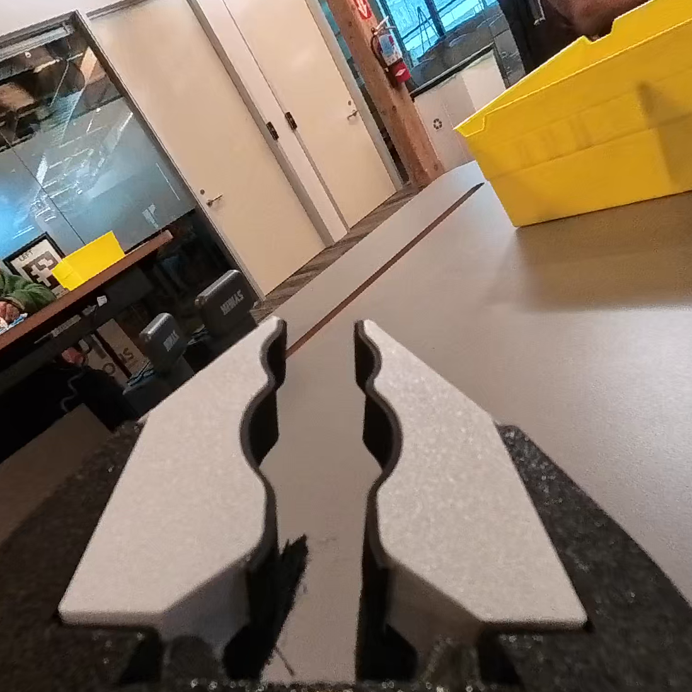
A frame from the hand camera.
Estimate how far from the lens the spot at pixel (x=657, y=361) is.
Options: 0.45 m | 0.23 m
0.23 m
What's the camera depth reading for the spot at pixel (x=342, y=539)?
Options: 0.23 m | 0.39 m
0.23 m
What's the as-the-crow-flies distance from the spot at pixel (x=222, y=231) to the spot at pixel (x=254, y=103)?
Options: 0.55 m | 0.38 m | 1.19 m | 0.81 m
1.19 m
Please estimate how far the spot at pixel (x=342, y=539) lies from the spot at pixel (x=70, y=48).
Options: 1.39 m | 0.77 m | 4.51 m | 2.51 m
4.51 m
